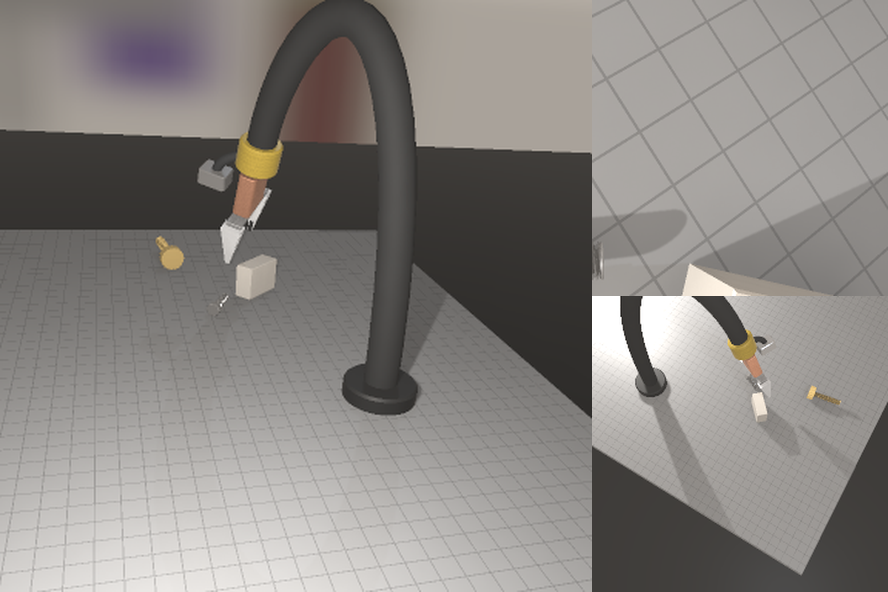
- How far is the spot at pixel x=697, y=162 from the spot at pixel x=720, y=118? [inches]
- 0.7 inches
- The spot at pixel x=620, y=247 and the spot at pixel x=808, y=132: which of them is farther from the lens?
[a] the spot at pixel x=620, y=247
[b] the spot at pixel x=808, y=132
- [b] the spot at pixel x=808, y=132
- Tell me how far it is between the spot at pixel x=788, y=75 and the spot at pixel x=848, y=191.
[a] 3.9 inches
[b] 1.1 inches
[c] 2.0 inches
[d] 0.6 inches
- [c] 2.0 inches
